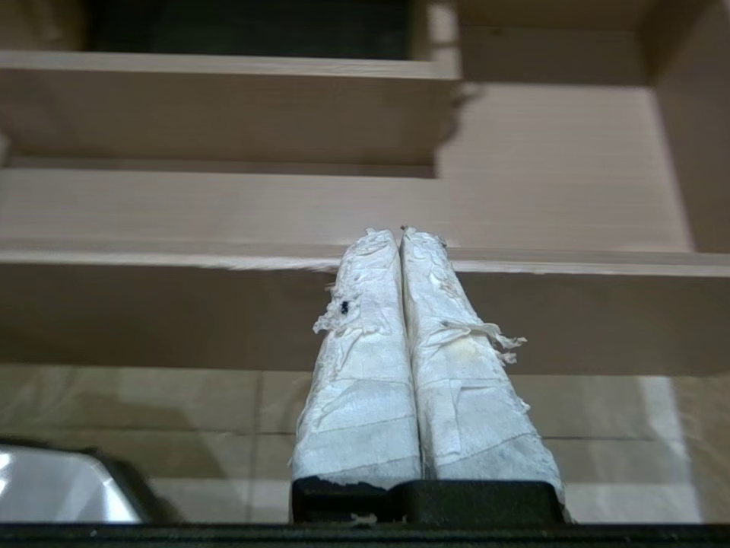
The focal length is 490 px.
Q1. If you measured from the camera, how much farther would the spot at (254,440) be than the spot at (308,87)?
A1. 222 millimetres

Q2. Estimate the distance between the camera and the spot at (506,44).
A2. 557 millimetres

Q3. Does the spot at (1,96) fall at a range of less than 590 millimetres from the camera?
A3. yep

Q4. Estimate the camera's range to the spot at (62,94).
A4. 403 millimetres

